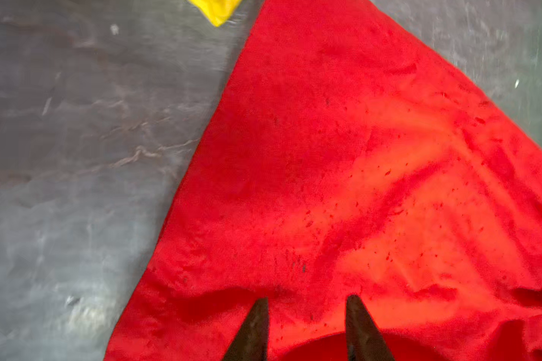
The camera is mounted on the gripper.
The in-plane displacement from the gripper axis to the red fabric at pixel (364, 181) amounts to 0.052 m right and 0.025 m down.
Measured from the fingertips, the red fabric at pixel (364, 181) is 0.145 m away.
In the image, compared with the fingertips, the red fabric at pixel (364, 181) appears higher.
